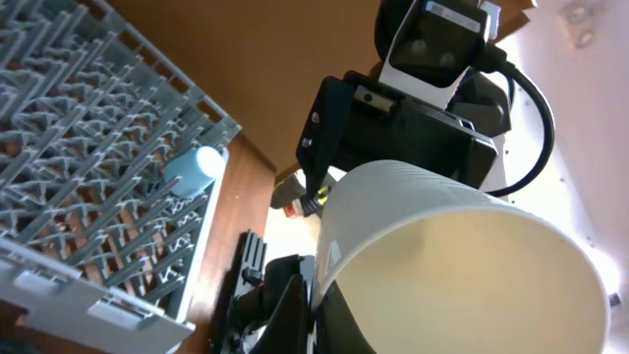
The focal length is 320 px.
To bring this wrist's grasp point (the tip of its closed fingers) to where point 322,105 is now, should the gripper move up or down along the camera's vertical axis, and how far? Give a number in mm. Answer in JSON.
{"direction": "up", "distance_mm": 79}

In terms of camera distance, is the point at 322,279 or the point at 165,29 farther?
the point at 165,29

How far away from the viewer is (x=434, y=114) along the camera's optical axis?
0.217 m

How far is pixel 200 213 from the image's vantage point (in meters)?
0.593

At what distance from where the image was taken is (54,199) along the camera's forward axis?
40.4cm

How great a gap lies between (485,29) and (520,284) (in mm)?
137

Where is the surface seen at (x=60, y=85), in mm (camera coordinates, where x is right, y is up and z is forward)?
(-411, 149, 507)

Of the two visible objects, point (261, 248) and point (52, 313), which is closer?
point (52, 313)

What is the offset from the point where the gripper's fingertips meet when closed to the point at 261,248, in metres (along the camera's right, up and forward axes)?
(-0.117, -0.120, 0.603)

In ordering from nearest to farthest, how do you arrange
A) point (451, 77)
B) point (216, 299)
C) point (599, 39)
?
point (451, 77)
point (216, 299)
point (599, 39)

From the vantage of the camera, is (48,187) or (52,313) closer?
(52,313)

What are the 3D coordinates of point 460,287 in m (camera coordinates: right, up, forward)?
(0.064, -0.048, 0.140)

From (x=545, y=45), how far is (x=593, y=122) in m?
0.651

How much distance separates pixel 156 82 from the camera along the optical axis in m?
0.669

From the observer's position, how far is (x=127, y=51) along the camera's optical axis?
0.635 meters

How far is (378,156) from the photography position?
0.234 metres

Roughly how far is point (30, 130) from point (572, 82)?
2.624m

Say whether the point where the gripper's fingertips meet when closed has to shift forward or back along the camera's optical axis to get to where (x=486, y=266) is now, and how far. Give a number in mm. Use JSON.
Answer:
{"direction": "forward", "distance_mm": 38}

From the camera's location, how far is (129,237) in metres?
0.471

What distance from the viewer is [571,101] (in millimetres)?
2075

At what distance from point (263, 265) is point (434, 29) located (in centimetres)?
60.3

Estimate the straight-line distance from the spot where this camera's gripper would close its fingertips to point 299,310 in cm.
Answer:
2.5

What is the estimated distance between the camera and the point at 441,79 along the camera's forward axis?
20.6 cm

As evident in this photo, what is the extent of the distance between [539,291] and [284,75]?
72.7 cm

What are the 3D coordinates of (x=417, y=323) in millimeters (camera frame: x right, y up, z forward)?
(45, -64, 140)

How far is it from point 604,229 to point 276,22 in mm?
3064

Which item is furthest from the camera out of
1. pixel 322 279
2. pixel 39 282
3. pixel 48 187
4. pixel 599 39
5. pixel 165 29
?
pixel 599 39
